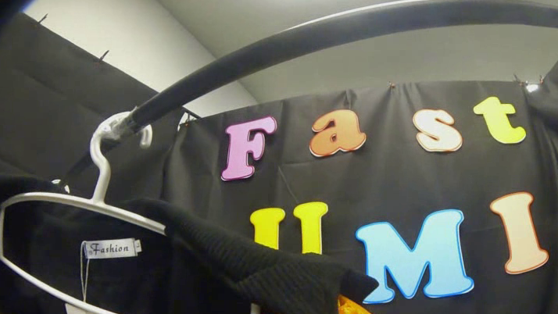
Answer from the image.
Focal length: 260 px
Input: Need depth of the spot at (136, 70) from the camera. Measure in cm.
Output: 183.6 centimeters from the camera.
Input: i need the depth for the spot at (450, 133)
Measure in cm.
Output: 79.8 centimeters, roughly.
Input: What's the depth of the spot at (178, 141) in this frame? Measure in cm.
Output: About 128.4 centimeters from the camera.
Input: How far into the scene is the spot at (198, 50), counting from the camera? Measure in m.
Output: About 2.391 meters.
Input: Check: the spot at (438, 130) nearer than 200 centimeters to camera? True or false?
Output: True.
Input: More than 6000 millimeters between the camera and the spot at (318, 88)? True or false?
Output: False.
